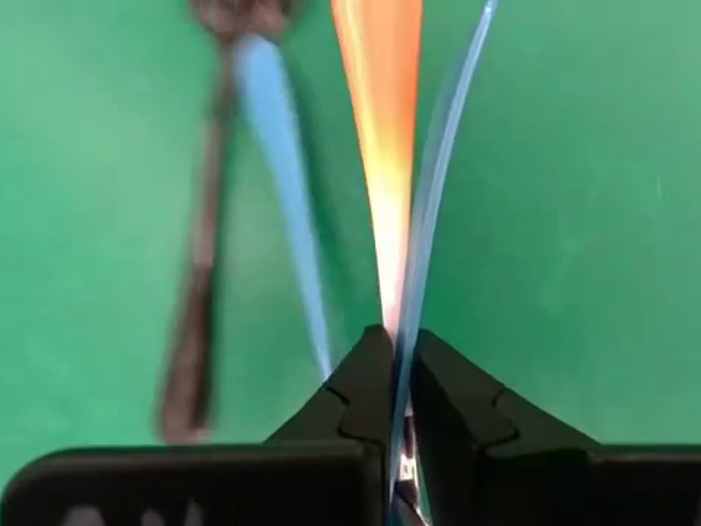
In three-dimensional space, how far apart are the blue-handled spoon @ (443, 158) and the orange-handled spoon @ (381, 161)? Answer in a sentence.
Measured in 3D, the distance from the blue-handled spoon @ (443, 158) to the orange-handled spoon @ (381, 161) is 1.8 centimetres.
From where this photo was taken, how far away is the blue-handled spoon @ (443, 158)? Answer in a sentence.
From the lens, the blue-handled spoon @ (443, 158) is about 13.4 centimetres away.
depth from camera for the spot at (438, 487)
Answer in a sentence.
Relative to the camera, the spot at (438, 487) sits at a depth of 7.7 centimetres.
So is the orange-handled spoon @ (381, 161) further from the camera than 9 centimetres, would you say? (yes/no)
yes
Which one is more distant from the lens: the spot at (34, 387) or the spot at (402, 420)? Answer in a sentence.
Looking at the spot at (34, 387) and the spot at (402, 420), the one further back is the spot at (34, 387).
